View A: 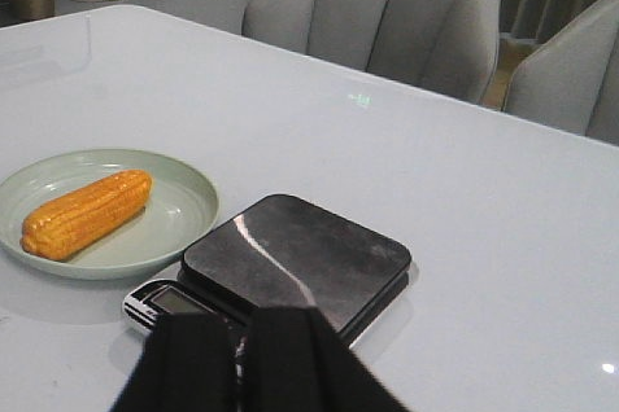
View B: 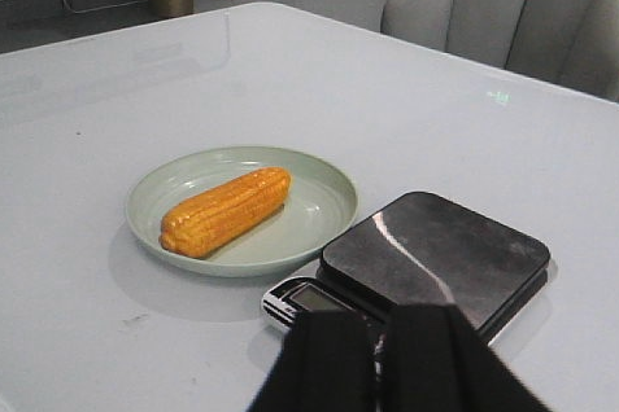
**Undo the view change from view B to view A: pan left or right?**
Left.

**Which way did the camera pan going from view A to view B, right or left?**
Left.

